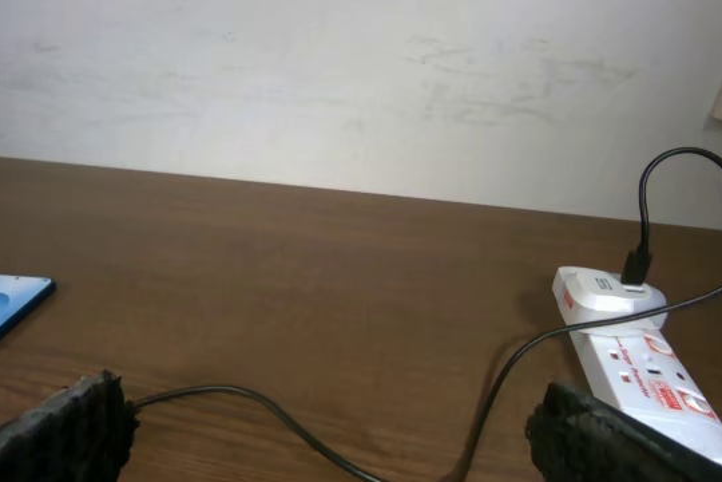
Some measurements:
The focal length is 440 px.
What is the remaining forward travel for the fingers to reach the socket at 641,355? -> about 0.184 m
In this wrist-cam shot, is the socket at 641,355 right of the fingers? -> yes
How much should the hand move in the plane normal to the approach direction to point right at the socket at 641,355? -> right by 0.225 m, down by 0.139 m
